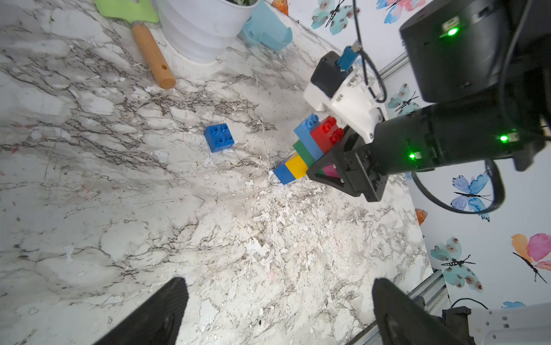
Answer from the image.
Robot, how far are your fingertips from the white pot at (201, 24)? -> Approximately 11.5 inches.
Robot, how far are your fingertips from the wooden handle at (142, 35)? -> Approximately 12.9 inches.
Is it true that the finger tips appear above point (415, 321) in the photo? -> Yes.
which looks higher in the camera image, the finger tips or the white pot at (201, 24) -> The white pot at (201, 24).
